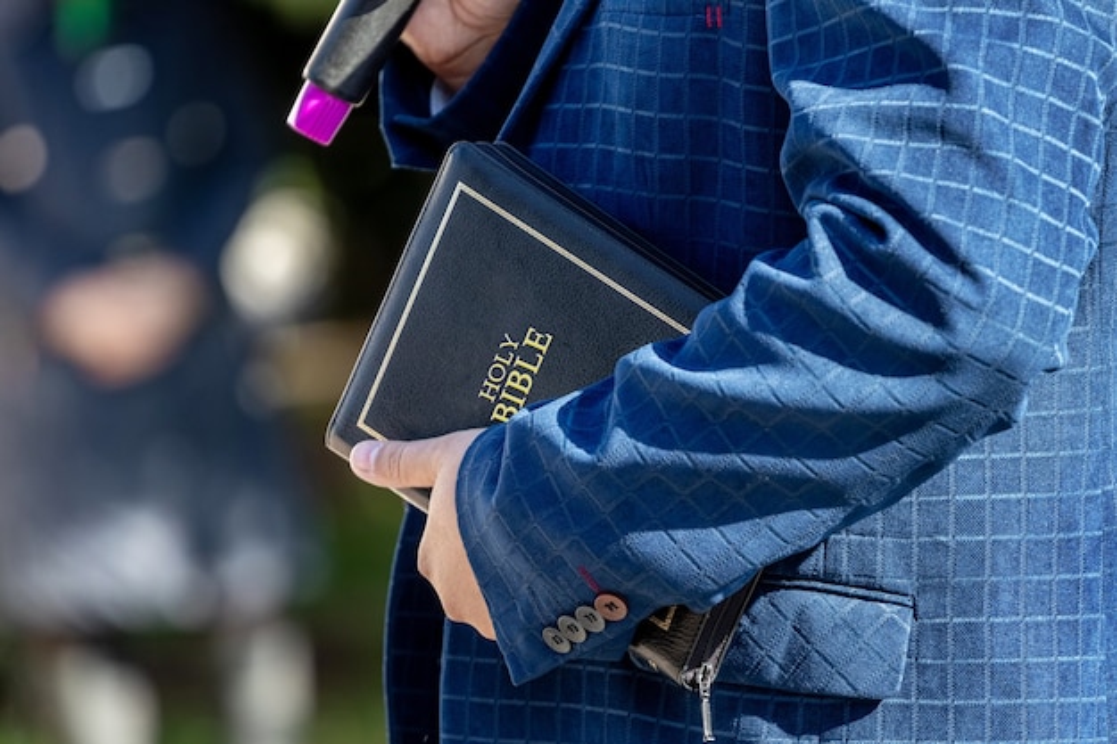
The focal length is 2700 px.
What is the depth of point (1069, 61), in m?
1.38
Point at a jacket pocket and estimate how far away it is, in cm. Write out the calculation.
Position in the image: (821, 639)
Opposite edges: (734, 641), (909, 637)
Size in the image = sqrt((909 - 734)**2 + (641 - 637)**2) = 175 px
True size ~ 9.5 cm
Distance from the camera = focal length * true size / size in the image = 2700 * 9.5 / 175 = 146.6 cm
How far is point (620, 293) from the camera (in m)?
1.51
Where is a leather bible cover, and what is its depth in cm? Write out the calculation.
Position in the image: (505, 304)
Opposite edges: (327, 429), (630, 232)
Size in the image = sqrt((630 - 327)**2 + (429 - 232)**2) = 361 px
True size ~ 20.5 cm
Distance from the camera = focal length * true size / size in the image = 2700 * 20.5 / 361 = 153.3 cm
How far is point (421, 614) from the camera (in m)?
1.73
